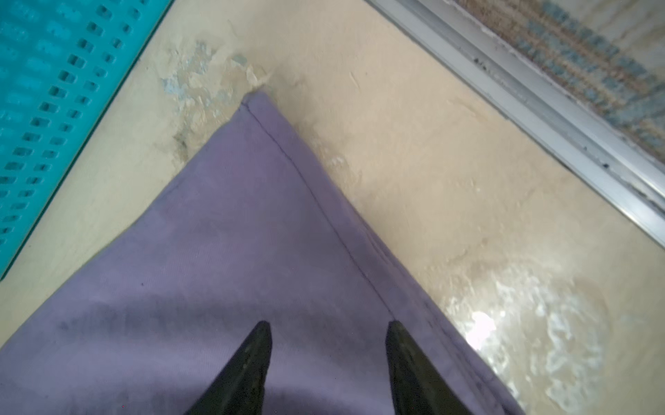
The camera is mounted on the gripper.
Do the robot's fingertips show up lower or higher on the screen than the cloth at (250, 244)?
The robot's fingertips are lower in the picture.

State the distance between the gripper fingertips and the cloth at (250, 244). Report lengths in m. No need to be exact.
0.08 metres in a straight line.

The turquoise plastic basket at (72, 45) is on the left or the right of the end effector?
Easy: left.

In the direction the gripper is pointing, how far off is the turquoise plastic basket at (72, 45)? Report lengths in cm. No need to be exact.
Estimated 9 centimetres.

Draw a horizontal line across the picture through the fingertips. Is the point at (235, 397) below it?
Yes.

